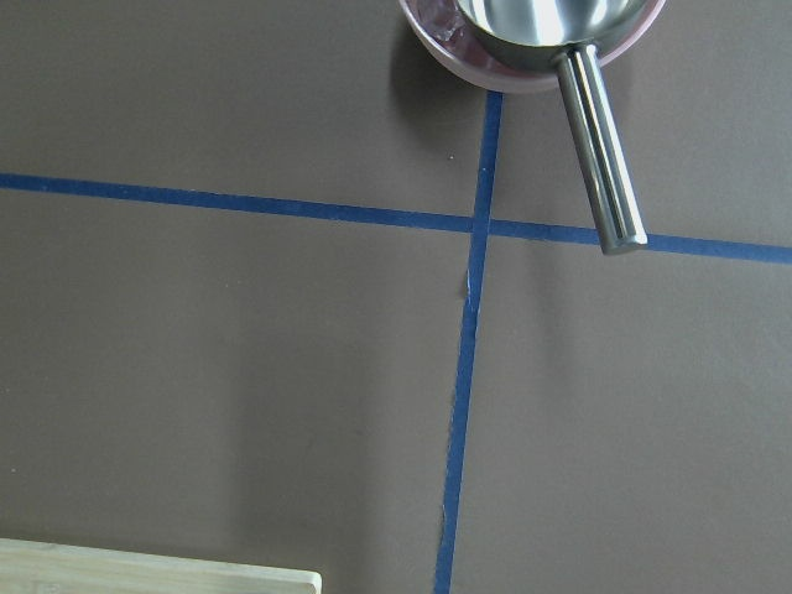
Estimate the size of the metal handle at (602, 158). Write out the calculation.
True span ≈ 9.5 cm
Endpoints: (574, 49), (626, 250)
Span in the image = √((626 - 574)² + (250 - 49)²) = 208 px
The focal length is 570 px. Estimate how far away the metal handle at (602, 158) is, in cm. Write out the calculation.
Distance from the camera = focal length × true span / span in the image = 570 × 9.5 / 208 = 26.0 cm
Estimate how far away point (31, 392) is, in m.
0.376
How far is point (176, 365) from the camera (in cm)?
37.0
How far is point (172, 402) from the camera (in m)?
0.369
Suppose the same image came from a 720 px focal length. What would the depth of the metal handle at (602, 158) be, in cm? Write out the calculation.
Distance from the camera = focal length × true span / span in the image = 720 × 9.5 / 208 = 32.9 cm
